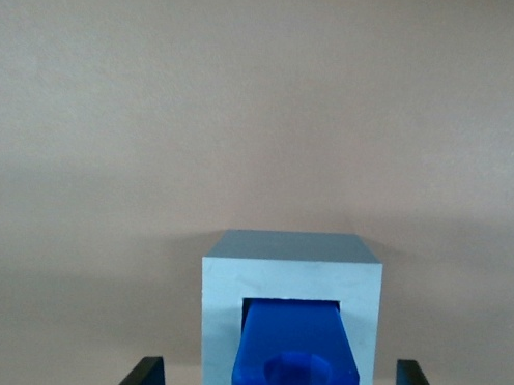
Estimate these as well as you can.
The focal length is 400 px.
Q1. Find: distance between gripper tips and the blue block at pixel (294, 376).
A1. About 0.7 centimeters straight-line.

